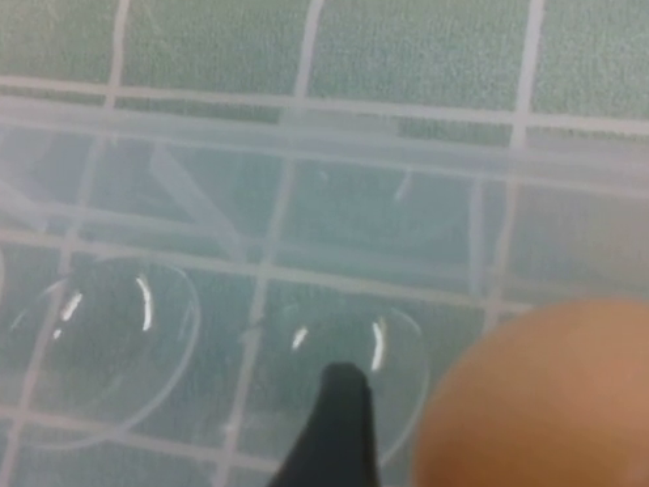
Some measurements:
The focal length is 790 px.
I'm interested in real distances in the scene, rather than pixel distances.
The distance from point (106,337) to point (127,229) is 25 millimetres.
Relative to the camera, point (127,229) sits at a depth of 182 millimetres.
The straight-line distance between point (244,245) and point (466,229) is 48 millimetres.
